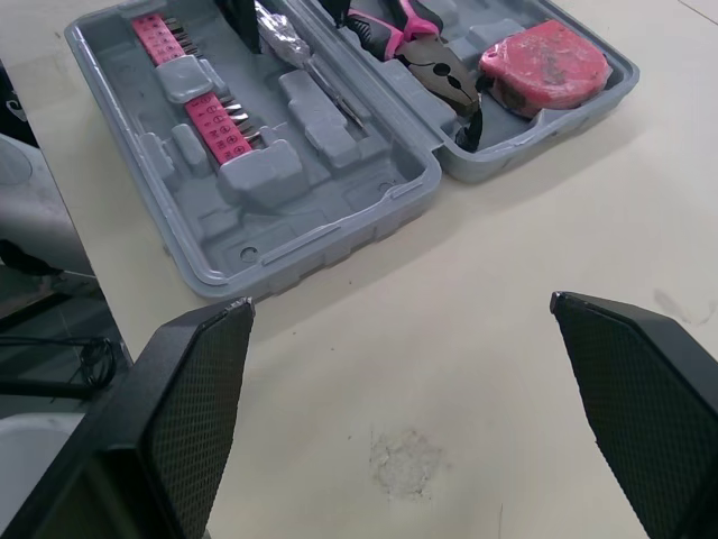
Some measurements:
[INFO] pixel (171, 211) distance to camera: 19cm.
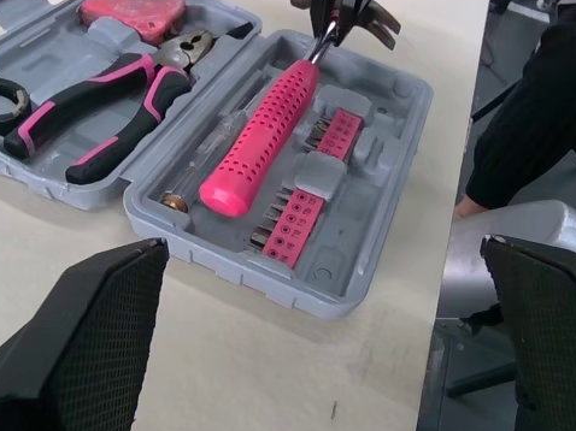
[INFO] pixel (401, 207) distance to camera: 27cm.
